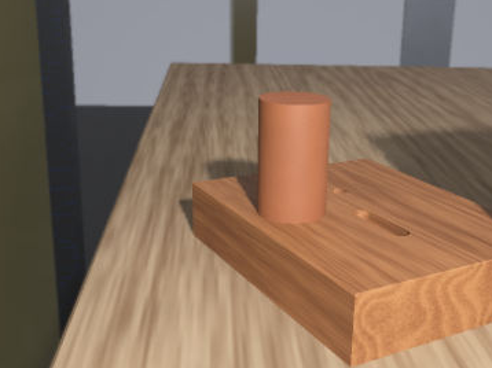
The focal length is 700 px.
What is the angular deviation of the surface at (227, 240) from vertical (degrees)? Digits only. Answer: 0
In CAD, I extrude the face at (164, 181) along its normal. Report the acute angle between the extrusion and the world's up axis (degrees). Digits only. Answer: 0
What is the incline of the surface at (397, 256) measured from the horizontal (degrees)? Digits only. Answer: 0
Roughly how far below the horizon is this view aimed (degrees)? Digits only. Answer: 18
